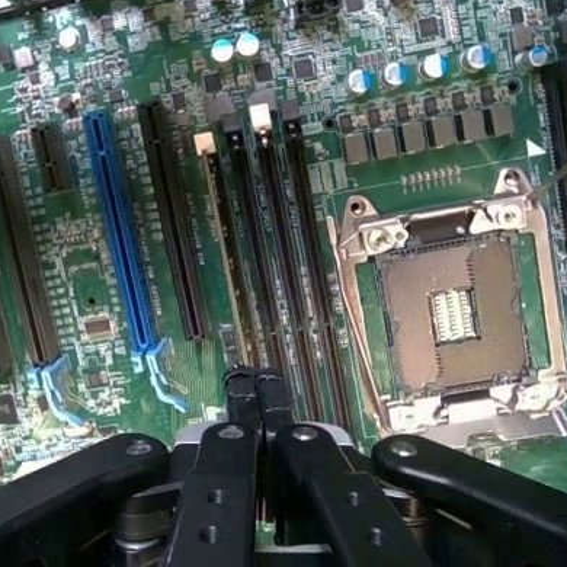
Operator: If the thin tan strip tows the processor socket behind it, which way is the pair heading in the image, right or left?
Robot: left
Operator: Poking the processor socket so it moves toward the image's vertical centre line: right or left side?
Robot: right
